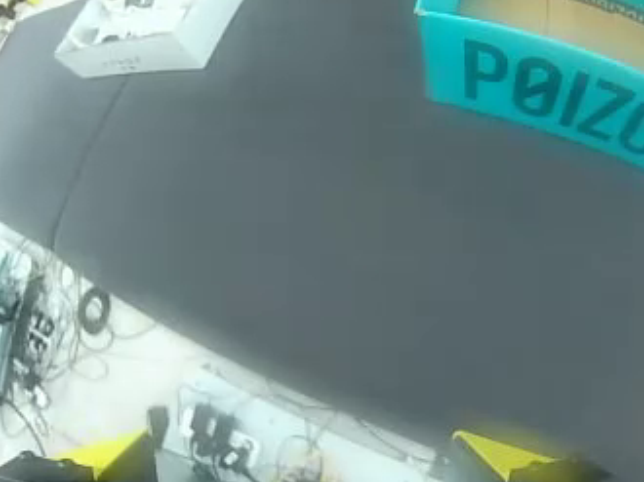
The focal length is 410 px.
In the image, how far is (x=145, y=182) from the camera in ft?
1.99

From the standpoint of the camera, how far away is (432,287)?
0.44m

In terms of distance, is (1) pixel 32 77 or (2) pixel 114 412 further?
(2) pixel 114 412

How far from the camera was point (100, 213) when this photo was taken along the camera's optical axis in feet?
2.05

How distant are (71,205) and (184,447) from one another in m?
0.86

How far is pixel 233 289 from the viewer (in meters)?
0.51

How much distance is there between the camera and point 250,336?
1.590 ft

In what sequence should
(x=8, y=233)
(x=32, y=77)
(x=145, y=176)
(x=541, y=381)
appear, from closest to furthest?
(x=541, y=381), (x=145, y=176), (x=32, y=77), (x=8, y=233)

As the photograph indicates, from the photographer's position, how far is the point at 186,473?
1.05 meters

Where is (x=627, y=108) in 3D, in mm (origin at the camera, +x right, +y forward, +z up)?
(320, 330, 150)

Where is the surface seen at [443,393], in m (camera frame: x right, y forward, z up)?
(0.131, 0.403, -0.159)

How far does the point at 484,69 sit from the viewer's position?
15.77 inches

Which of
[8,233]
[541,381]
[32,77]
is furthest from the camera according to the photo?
[8,233]

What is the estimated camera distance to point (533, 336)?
0.39 metres

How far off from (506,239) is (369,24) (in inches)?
14.96

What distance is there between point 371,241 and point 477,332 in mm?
158

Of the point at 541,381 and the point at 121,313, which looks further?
the point at 121,313

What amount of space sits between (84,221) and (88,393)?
3.903ft

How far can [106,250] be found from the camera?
59.6 centimetres

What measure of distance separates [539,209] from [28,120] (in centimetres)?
109.5

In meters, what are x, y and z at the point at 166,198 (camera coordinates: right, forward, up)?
(-0.229, 0.583, 0.068)

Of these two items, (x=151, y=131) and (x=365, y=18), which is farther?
(x=151, y=131)

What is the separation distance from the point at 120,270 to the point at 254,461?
2.528 ft
